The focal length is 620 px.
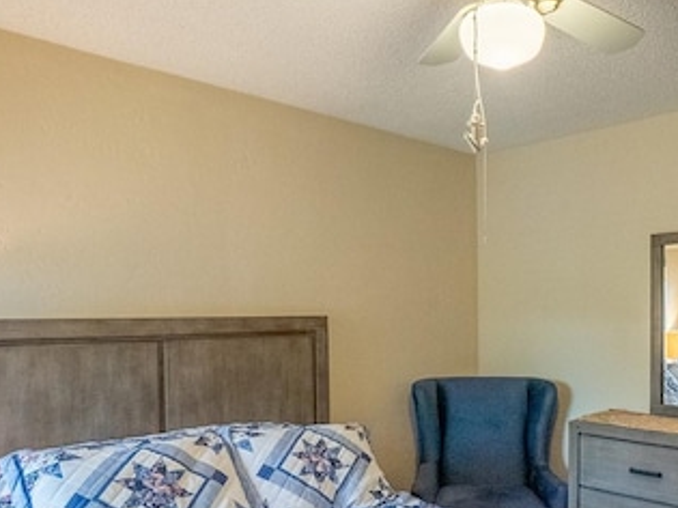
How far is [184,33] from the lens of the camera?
2.36m

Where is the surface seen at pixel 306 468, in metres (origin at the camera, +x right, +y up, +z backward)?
(-0.11, -0.77, -2.22)

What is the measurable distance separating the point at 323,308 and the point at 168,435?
1.11m

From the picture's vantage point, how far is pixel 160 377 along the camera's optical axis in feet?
8.39

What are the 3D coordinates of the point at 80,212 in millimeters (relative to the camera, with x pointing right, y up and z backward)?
(-925, 139, -2546)

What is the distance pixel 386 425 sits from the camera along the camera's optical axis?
326 cm

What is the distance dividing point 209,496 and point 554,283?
2.21 metres

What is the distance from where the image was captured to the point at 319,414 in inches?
116

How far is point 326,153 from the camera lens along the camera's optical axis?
10.5 feet

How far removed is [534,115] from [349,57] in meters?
1.09

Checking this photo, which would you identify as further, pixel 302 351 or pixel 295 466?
pixel 302 351

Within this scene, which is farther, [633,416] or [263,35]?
[633,416]

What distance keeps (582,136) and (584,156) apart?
11 centimetres

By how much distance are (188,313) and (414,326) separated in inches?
49.9

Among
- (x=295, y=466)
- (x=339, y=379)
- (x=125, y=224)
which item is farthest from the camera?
(x=339, y=379)

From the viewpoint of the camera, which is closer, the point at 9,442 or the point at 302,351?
the point at 9,442

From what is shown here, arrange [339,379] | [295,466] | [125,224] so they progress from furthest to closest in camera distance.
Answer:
[339,379]
[125,224]
[295,466]

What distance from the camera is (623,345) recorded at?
302 centimetres

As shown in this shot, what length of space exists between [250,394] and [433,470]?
40.8 inches

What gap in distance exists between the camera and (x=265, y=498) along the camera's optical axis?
6.93 feet

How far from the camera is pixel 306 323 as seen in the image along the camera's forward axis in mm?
2973

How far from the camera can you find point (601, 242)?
3170 mm

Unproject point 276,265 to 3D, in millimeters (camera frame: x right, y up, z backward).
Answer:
(-267, -66, -2994)
